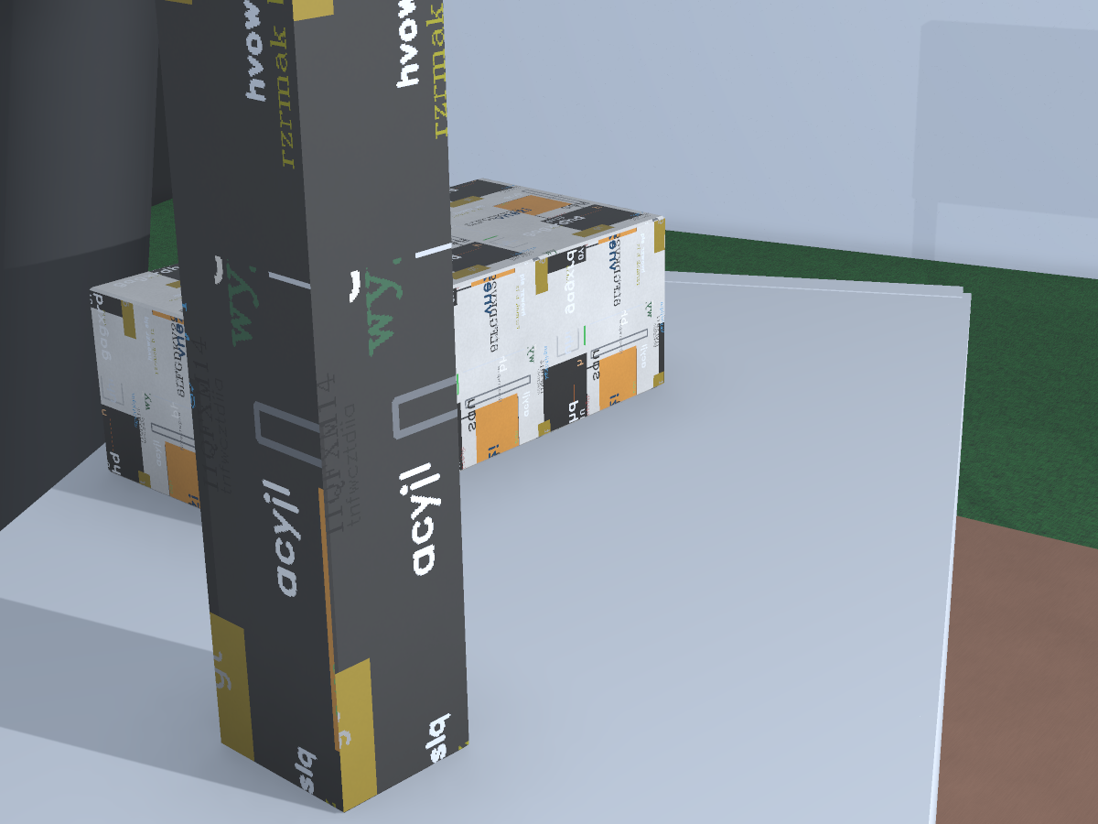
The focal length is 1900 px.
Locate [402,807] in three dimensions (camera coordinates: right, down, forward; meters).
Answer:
(-0.033, 0.088, 0.424)

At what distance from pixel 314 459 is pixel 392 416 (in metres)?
0.020

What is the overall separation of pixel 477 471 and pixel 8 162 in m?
0.253

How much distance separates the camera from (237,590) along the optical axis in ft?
1.398

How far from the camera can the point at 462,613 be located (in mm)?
434

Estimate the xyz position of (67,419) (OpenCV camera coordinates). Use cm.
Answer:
(-18.8, 0.3, 74.3)

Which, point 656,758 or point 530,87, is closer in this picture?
point 656,758

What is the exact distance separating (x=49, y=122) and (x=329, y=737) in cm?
38.6

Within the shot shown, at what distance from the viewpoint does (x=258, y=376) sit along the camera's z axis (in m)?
0.398

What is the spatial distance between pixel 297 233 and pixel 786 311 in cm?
40.0

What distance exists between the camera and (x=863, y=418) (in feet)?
2.099

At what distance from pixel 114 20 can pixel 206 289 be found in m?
0.361

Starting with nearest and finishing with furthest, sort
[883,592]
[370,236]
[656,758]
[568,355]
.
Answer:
[370,236] → [656,758] → [883,592] → [568,355]

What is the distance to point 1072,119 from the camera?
3.988 meters

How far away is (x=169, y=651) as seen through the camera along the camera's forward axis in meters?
0.494

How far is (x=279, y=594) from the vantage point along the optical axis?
1.361ft

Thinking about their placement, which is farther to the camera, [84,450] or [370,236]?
[84,450]

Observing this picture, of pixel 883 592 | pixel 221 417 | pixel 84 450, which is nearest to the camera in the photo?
pixel 221 417

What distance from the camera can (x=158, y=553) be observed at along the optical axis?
0.549 metres

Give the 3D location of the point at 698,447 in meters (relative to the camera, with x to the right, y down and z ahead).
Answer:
(0.049, 0.011, 0.619)

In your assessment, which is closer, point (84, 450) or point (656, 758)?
point (656, 758)

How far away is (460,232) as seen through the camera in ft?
2.085

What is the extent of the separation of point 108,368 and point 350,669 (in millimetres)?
212
